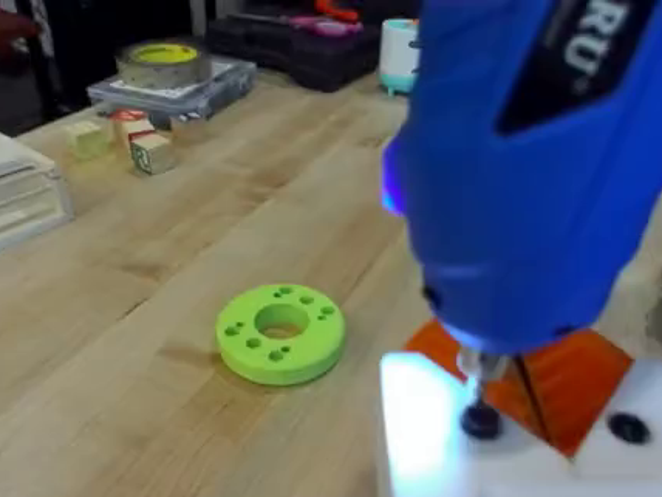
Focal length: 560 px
Q1. Can I get the width of the lime-green disc at column 279, row 324?
[A] 50 millimeters
[B] 85 millimeters
A1. B

Q2. For this image, determine the depth of the lime-green disc at column 279, row 324.
[A] 410 millimeters
[B] 667 millimeters
[C] 1086 millimeters
[D] 1767 millimeters
A2. A

